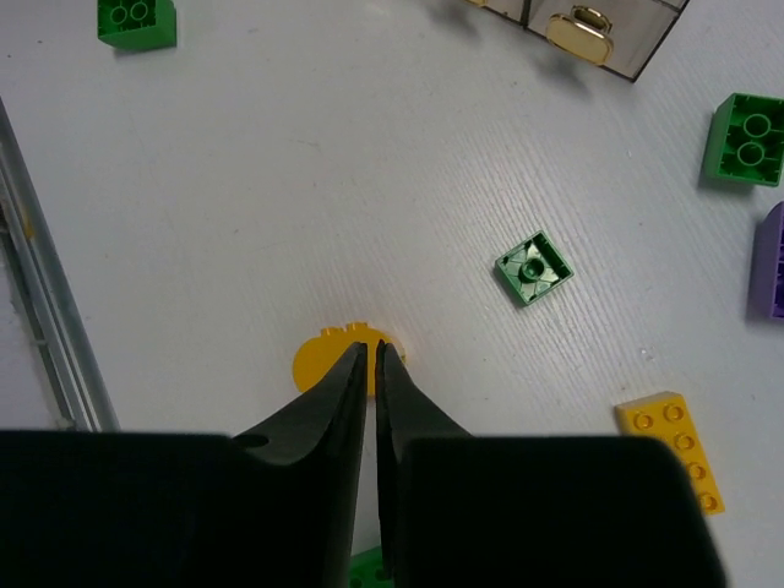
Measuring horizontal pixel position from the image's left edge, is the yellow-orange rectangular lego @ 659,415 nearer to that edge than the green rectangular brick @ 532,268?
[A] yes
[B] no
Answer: B
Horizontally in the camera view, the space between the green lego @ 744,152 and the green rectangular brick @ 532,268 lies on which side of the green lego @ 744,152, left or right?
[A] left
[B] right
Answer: A
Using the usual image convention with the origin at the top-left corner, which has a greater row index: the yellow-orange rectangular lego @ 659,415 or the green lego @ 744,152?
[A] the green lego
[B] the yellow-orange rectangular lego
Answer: B
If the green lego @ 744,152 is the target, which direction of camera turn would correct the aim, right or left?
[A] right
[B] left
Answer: A
